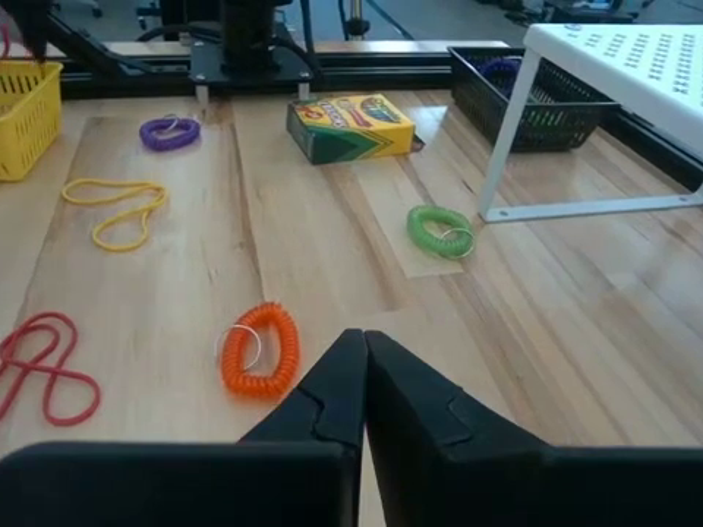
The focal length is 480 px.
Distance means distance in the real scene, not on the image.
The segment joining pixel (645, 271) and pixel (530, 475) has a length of 0.360 m.
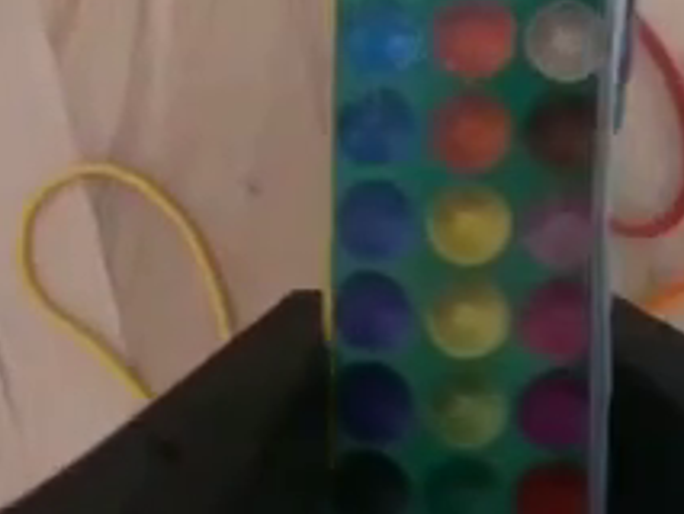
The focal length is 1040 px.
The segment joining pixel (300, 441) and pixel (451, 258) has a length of 0.021 m.
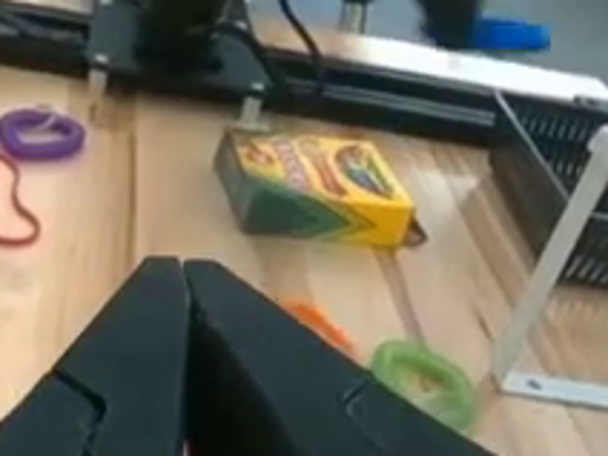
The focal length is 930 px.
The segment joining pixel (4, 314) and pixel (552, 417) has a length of 0.257 m.
